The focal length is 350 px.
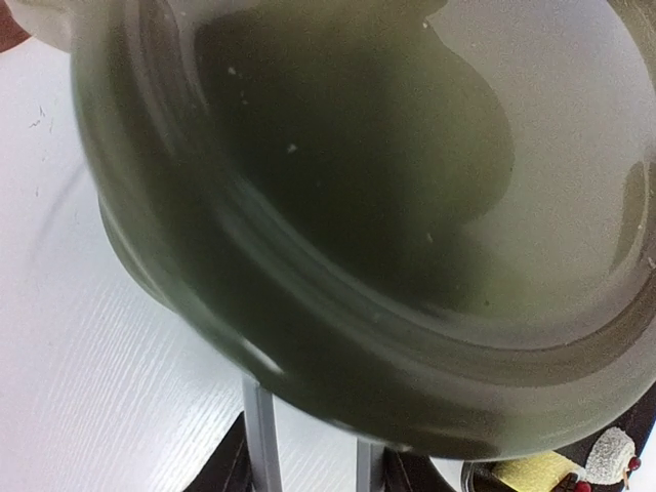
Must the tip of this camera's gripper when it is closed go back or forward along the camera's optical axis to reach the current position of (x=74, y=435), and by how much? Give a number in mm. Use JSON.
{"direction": "forward", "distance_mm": 53}

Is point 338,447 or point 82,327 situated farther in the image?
point 338,447

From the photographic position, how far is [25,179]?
15.4 centimetres

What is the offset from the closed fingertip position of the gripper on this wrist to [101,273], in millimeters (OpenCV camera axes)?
(-115, -38, 68)

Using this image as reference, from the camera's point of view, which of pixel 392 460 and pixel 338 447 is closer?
pixel 392 460

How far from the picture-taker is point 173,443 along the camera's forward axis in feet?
0.522

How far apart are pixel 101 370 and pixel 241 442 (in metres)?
0.127

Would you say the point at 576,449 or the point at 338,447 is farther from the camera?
the point at 576,449

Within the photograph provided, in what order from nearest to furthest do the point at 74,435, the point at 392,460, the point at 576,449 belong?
the point at 392,460
the point at 74,435
the point at 576,449

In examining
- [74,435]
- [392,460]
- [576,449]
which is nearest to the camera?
[392,460]

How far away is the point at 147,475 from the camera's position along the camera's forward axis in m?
0.153

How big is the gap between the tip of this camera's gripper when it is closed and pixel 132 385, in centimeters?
12.0

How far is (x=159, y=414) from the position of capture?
16.0 cm

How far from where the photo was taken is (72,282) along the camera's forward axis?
157 mm

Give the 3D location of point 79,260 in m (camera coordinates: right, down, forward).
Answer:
(-0.129, 0.008, 0.159)

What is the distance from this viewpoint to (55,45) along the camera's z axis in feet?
0.536

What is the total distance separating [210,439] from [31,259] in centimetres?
14.2

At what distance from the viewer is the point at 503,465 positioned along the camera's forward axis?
18.3 centimetres

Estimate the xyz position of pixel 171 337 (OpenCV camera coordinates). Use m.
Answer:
(-0.076, 0.047, 0.166)

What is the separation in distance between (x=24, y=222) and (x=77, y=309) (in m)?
0.062

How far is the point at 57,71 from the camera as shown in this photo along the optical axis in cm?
16.3

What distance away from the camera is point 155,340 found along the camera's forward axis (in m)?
0.164

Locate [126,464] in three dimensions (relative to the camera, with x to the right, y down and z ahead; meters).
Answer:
(-0.110, 0.123, 0.152)

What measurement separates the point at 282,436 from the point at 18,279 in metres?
0.174

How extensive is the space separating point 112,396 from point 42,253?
0.088 metres

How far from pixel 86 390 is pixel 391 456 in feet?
0.549

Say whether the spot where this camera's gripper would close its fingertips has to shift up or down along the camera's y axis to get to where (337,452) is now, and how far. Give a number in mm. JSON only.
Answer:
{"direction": "down", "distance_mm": 64}
